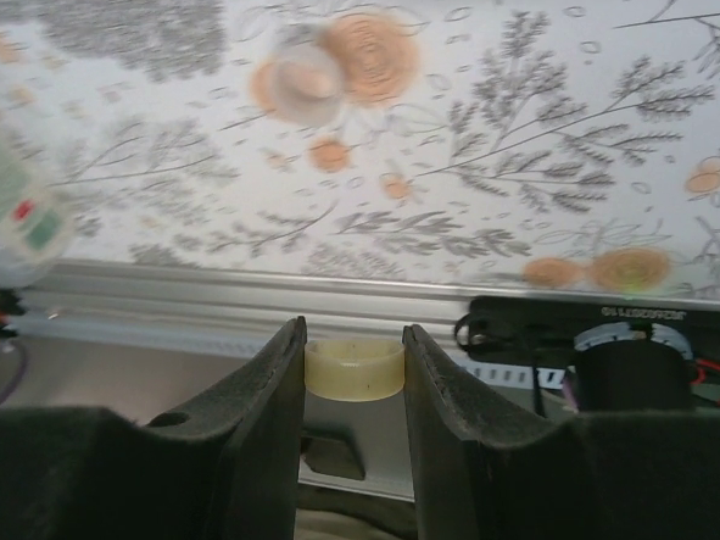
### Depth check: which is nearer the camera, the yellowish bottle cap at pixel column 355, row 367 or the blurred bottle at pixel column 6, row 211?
yellowish bottle cap

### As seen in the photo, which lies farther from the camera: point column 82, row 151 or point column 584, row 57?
point column 82, row 151

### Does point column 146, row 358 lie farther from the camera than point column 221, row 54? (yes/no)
yes

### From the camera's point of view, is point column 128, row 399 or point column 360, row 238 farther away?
point column 128, row 399

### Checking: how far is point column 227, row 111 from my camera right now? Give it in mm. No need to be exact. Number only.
230

